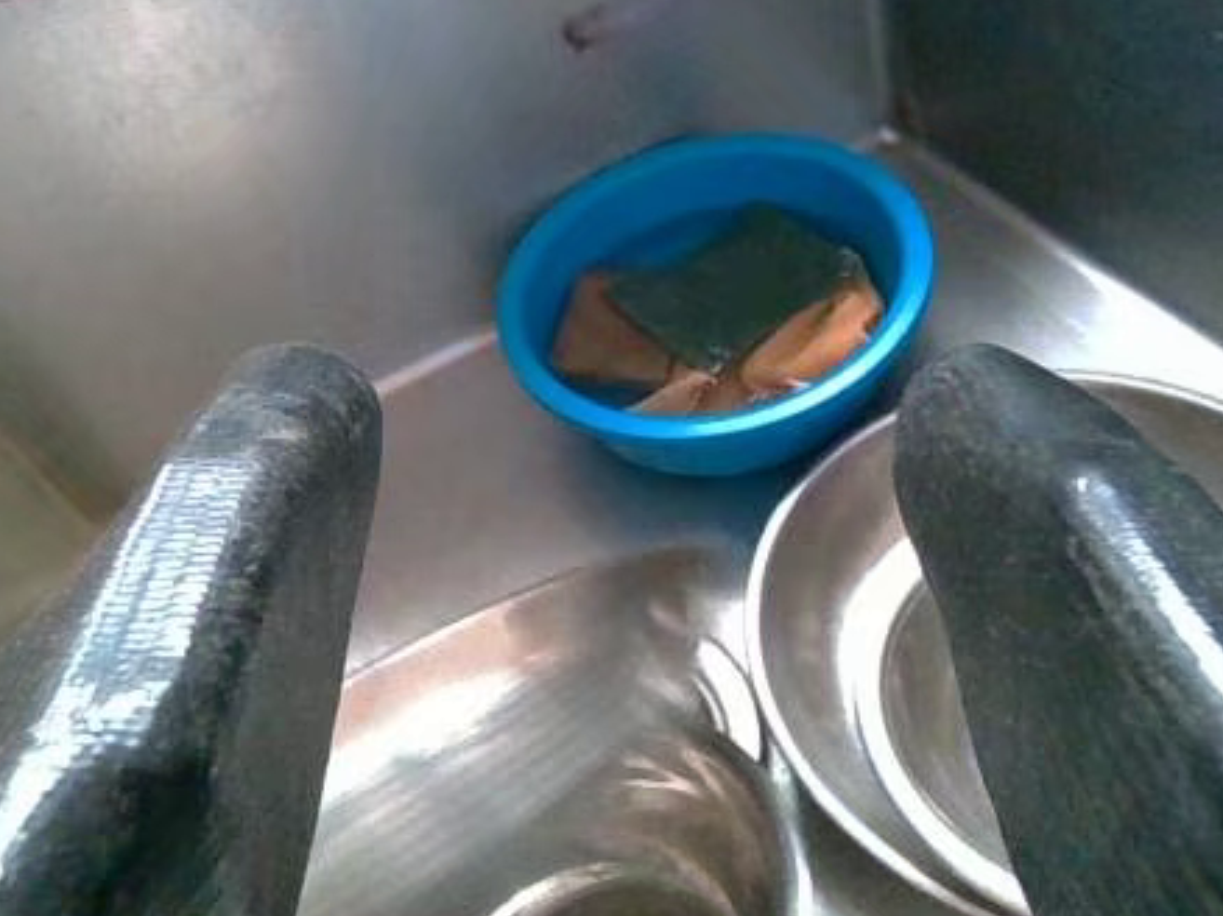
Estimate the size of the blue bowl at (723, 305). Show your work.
Real size ≈ 15.5 cm
Edge pixels: (498, 305), (925, 305)
Size in the image = 925 - 498 = 427 px
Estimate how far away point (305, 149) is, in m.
0.404
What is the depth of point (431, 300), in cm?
45.9
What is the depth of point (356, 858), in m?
0.346
